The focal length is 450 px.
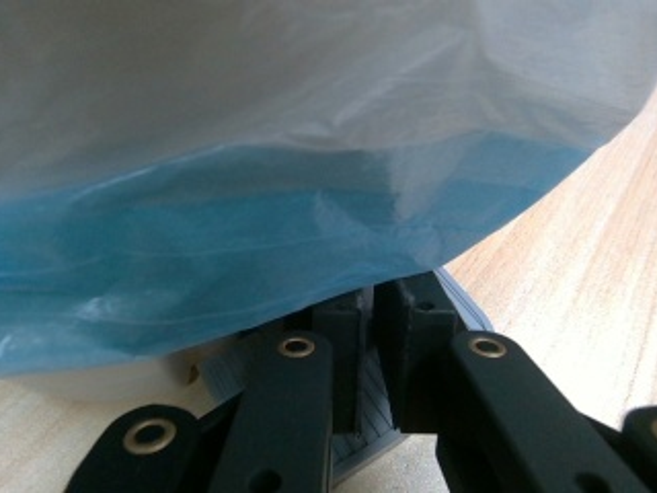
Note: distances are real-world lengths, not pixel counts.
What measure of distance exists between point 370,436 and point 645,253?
0.370ft

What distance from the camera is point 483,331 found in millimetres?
73

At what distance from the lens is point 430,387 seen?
0.076 m

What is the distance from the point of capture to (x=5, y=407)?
106 millimetres

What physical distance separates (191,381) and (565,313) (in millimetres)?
103

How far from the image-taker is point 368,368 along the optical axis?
9.4 centimetres

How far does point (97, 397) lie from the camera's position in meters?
0.098

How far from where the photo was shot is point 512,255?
0.456ft

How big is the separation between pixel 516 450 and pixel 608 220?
0.422 feet

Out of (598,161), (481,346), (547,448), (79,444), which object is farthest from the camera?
(598,161)

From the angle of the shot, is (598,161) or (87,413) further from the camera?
(598,161)

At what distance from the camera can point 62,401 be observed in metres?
0.108

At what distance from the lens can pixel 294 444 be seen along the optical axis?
5.0 centimetres

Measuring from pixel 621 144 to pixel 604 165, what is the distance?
0.054ft

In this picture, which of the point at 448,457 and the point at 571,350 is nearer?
the point at 448,457

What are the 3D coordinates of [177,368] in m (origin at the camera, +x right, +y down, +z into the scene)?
(-0.031, 0.025, 0.091)

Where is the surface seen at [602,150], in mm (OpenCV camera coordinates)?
(105, -37, 171)
